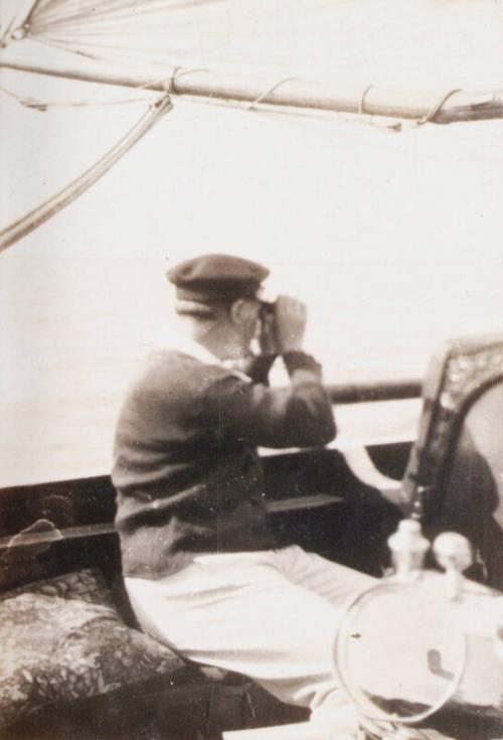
Question: Say whether the man seated in boat is located less than 20 feet from the camera that shot this. Answer yes or no.
Answer: Yes

Question: Please determine how far apart the white trouser seen at (x=255, y=618) and the man seated in boat seen at (x=221, y=488) are. Roughly is fine. Spell it out.
Answer: One foot

Question: What depth does the camera see the white trouser at? Roughly is fine. Spell it out.
Answer: Eight feet

Question: Any idea how far pixel (x=382, y=22) is from the dark knit sweater seen at (x=204, y=455)? Roughly is fine. Spell it out.
Answer: Four feet

Question: Depth reading at the dark knit sweater? Roughly is fine. Spell it out.
Answer: Nine feet

Question: Looking at this photo, what's the depth of pixel (x=13, y=614)? Roughly is fine. Spell it out.
Answer: Nine feet

